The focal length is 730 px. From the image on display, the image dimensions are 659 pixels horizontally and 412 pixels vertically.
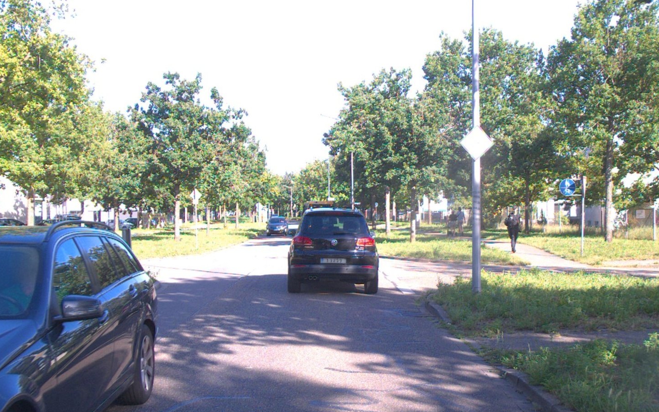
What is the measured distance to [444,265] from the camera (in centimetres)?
2351

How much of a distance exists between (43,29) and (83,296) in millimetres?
12701

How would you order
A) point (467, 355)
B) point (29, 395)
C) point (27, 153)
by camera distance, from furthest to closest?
point (27, 153)
point (467, 355)
point (29, 395)

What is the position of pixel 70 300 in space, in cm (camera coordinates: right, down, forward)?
(-169, 59, 483)

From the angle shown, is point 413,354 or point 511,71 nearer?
point 413,354

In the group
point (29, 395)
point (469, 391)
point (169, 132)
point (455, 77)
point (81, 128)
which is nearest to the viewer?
point (29, 395)

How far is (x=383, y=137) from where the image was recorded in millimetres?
33383

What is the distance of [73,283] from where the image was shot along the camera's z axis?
563 cm

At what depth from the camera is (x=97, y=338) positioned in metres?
4.67

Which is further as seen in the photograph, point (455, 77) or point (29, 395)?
point (455, 77)

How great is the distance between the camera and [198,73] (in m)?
42.2

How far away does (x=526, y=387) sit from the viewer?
261 inches

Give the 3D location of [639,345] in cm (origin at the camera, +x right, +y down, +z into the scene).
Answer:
(306, 131, 714)

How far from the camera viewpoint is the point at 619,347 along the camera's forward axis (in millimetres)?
7310

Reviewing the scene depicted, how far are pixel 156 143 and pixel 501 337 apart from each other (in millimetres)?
35752

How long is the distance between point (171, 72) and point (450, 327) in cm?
3239

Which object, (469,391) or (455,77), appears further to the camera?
(455,77)

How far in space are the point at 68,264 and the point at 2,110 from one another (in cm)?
1229

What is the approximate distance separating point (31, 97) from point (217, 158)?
27713 mm

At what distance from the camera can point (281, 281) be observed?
56.8ft

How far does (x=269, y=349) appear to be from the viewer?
28.3ft

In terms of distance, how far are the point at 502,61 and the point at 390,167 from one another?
22.1 m

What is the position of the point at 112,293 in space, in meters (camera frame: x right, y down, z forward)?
(-1.44, 0.56, 4.92)
